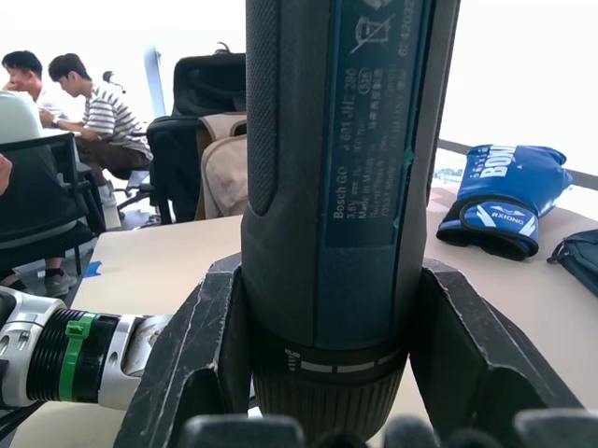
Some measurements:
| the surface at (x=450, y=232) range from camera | 530 mm |
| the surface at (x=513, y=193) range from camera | 554 mm |
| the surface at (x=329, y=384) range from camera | 73 mm |
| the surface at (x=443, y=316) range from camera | 66 mm |
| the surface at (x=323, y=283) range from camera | 63 mm |
